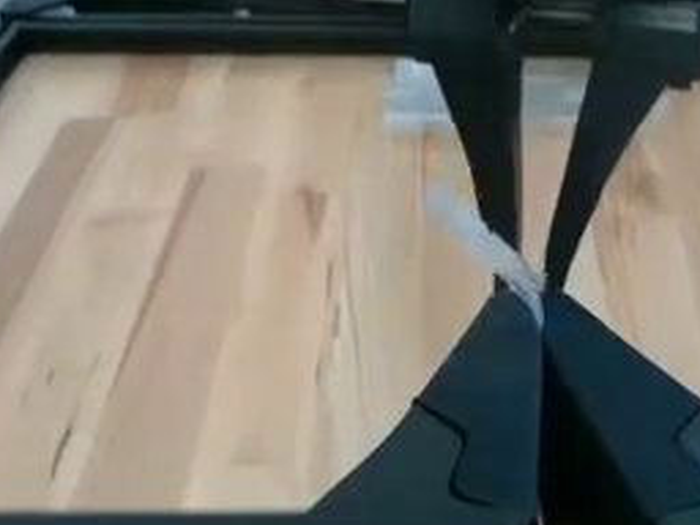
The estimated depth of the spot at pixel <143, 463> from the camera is 37.1cm.
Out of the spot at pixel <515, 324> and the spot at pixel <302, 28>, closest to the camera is the spot at pixel <515, 324>.
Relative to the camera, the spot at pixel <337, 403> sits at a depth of 38.5cm.
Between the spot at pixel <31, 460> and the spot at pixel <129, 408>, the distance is 4.1cm.
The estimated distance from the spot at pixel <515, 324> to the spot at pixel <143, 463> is 30.3cm.
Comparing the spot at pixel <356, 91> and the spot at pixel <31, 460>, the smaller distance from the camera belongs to the spot at pixel <31, 460>.
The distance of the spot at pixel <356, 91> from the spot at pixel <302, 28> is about 7.1cm.
